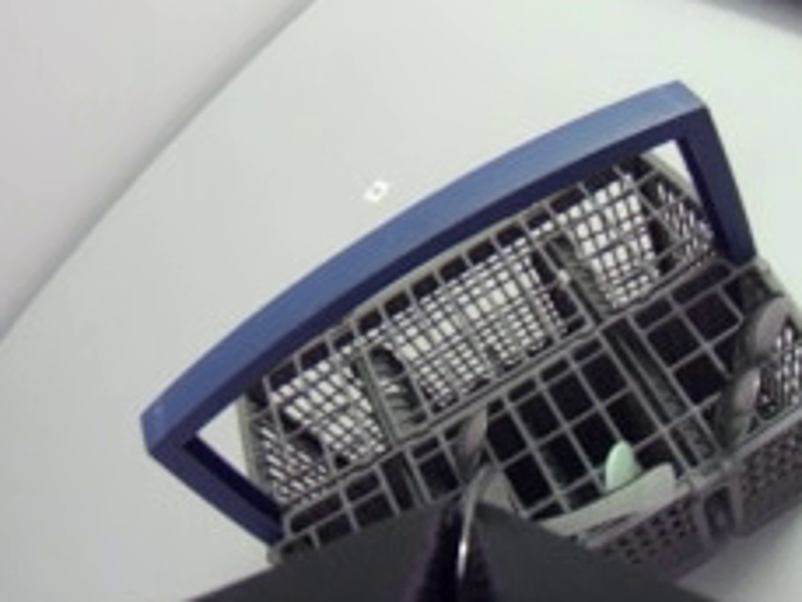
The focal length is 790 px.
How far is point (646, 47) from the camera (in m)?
0.540
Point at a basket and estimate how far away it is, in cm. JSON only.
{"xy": [541, 306], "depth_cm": 32.6}
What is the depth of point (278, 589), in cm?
7.0
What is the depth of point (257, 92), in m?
0.694
